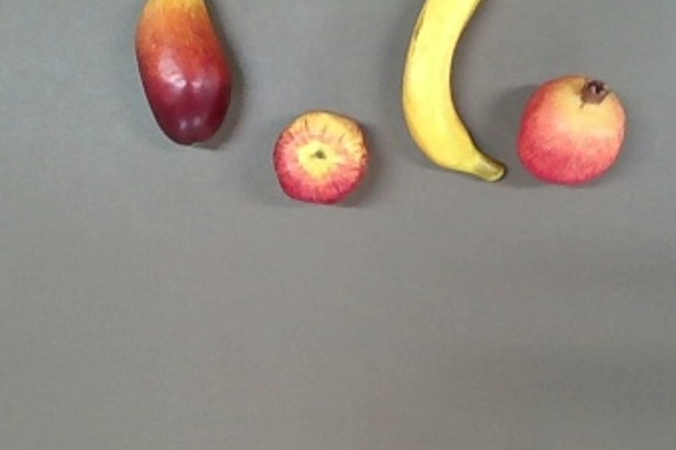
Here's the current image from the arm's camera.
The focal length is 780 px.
The apple seen at (572,119) is approximately 7.3 cm in width.
Seen from the camera, the apple seen at (572,119) lies at a depth of 54.4 cm.
Relative to the camera, the banana sits at a depth of 58.7 cm.
